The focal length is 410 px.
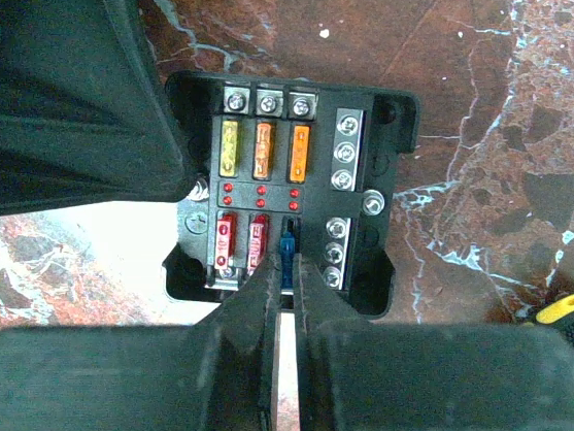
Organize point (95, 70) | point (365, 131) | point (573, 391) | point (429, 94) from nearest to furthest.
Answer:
point (573, 391) < point (95, 70) < point (365, 131) < point (429, 94)

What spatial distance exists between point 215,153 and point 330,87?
4.7 centimetres

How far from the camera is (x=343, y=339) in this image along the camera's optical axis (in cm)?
3.6

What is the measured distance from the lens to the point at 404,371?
34 millimetres

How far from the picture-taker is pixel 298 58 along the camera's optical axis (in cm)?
16.4

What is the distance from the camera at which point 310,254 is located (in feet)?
0.514

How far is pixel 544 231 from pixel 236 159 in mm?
141

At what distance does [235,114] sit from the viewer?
0.147 meters

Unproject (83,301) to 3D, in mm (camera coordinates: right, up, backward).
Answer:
(-95, -40, -190)

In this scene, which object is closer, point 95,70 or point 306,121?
point 95,70

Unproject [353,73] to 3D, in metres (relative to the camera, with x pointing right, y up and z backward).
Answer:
(0.028, 0.058, -0.165)

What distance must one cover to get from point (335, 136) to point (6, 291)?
0.168m

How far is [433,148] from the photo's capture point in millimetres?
171

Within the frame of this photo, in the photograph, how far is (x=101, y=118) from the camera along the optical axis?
4.23 inches

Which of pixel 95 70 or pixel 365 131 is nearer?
pixel 95 70

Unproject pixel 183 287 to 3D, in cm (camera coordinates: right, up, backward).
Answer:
(-4.1, -2.8, -16.1)

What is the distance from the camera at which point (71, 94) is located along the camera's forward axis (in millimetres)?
99

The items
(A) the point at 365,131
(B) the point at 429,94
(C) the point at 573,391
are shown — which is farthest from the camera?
(B) the point at 429,94

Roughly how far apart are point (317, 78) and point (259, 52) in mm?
26

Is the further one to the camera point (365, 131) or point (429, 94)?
point (429, 94)

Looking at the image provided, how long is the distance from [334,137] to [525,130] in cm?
8.8

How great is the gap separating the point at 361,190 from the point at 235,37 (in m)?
0.080

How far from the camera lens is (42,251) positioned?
0.605 feet
